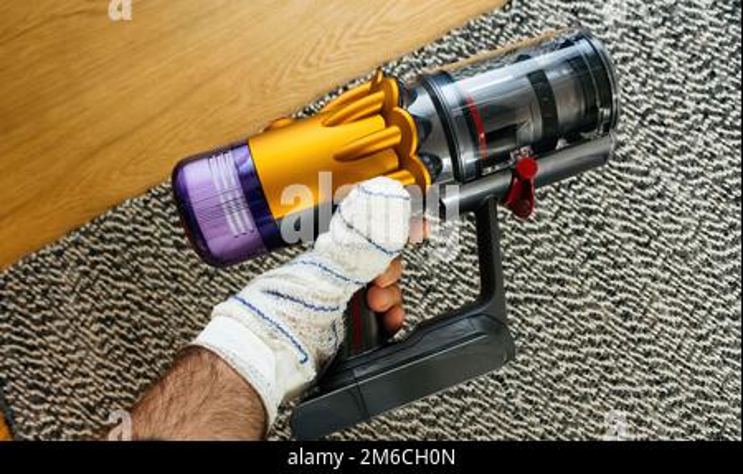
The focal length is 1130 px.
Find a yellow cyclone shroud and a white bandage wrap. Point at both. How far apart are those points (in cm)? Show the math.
Yellow cyclone shroud: at (340, 146), depth ≈ 82.2 cm
White bandage wrap: at (309, 294), depth ≈ 81.9 cm
Difference across the image ≈ 11.0 cm
Depth difference = 82.2 − 81.9 = 0.3 cm
Distance = √(difference across the image² + depth difference²) = √(11.0² + 0.3²) = 11.0 cm
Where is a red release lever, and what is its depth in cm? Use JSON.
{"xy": [522, 189], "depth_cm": 84.6}
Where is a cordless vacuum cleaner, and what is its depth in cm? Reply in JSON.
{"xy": [430, 152], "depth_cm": 83.8}
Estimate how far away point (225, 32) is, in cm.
101.7
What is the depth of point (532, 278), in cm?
104.3
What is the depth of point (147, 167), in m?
1.025
